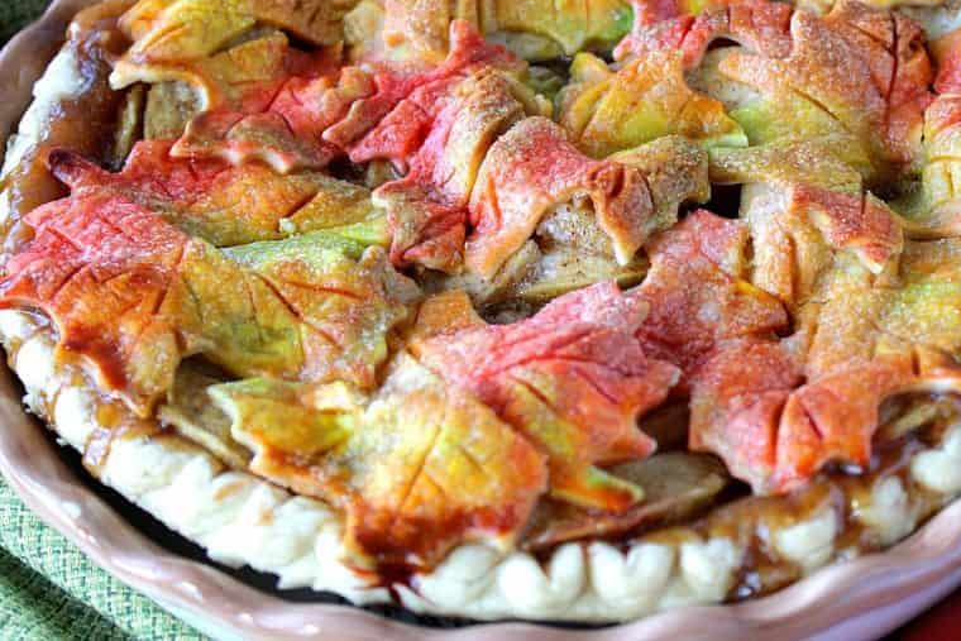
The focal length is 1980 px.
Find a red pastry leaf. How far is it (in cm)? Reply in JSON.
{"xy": [225, 195], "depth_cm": 47.6}
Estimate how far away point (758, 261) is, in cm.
46.0
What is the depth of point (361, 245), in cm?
46.6
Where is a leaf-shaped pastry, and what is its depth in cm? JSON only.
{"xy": [392, 462], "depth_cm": 41.7}
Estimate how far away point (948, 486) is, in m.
0.430
